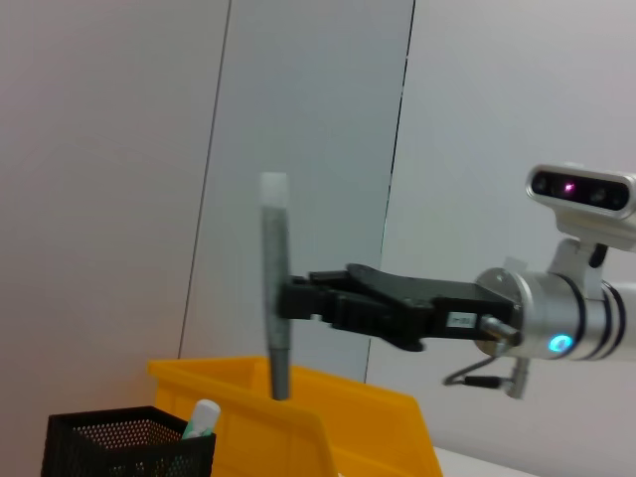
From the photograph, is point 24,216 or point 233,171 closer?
point 24,216

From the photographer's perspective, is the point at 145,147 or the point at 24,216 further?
the point at 145,147

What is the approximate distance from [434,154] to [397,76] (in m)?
0.135

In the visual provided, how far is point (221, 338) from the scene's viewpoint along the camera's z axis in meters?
0.638

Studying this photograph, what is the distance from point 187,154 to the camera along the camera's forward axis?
57.8 cm

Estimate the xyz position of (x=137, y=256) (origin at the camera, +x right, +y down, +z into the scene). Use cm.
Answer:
(-15.4, 1.4, 53.9)

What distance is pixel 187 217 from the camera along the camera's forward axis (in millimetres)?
585

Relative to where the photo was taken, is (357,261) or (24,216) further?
(357,261)

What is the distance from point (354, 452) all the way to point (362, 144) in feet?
1.502

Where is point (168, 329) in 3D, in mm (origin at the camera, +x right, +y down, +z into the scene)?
(-135, 84, 575)

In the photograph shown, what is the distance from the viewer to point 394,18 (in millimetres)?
901

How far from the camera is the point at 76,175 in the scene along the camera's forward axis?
482mm

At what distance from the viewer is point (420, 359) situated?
0.889 m

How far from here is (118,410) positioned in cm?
39.4

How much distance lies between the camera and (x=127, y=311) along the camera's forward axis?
1.752 feet

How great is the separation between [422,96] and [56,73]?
0.600 metres

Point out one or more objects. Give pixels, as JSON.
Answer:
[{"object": "holder", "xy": [130, 443]}, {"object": "knife", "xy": [275, 299]}]

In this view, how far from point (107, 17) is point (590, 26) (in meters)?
0.646
